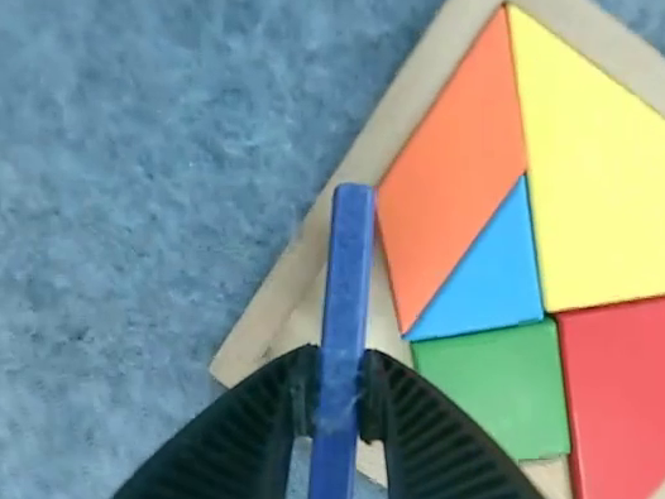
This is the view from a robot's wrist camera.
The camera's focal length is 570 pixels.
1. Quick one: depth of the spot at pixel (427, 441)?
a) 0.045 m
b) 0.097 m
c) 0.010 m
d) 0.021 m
b) 0.097 m
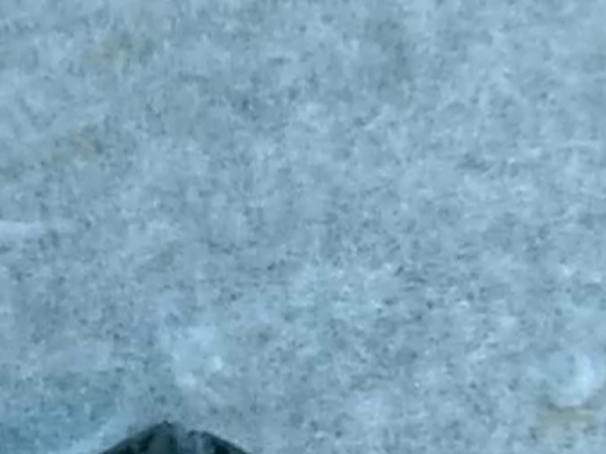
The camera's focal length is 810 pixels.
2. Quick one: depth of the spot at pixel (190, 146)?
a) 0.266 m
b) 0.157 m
b) 0.157 m
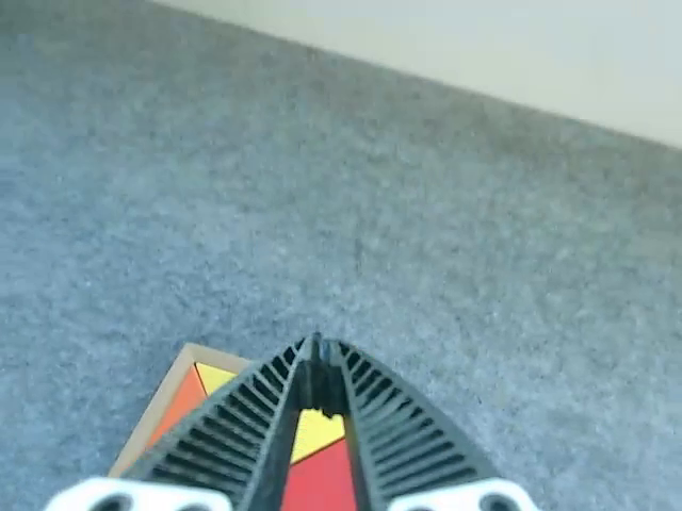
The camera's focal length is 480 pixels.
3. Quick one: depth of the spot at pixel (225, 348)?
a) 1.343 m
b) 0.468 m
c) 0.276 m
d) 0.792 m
c) 0.276 m
